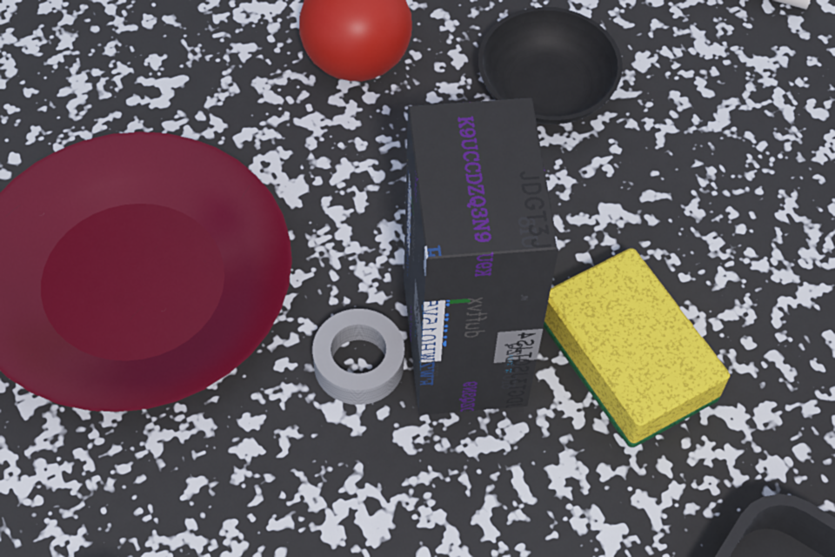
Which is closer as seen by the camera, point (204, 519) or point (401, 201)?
point (204, 519)

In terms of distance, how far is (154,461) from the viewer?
31.63 inches

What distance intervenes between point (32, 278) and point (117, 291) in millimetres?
52

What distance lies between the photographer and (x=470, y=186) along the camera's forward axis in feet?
2.274

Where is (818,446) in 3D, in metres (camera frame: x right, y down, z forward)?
(0.228, 0.096, 0.816)

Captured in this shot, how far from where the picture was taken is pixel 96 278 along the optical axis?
2.817 feet

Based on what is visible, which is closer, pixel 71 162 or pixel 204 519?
pixel 204 519

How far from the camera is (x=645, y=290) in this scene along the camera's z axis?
2.717 feet

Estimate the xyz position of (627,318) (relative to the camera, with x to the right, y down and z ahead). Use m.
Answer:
(0.120, 0.023, 0.819)

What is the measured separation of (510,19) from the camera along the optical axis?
0.939 m

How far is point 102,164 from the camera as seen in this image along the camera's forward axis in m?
0.887

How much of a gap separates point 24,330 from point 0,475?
0.087 m

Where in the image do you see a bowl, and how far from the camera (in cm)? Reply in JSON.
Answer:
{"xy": [551, 63], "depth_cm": 94.9}

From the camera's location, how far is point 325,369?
32.04 inches

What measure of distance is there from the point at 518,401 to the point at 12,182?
0.334 m

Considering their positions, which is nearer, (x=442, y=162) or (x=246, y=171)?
(x=442, y=162)

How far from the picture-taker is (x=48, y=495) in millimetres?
792

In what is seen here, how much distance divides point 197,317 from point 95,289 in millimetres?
65
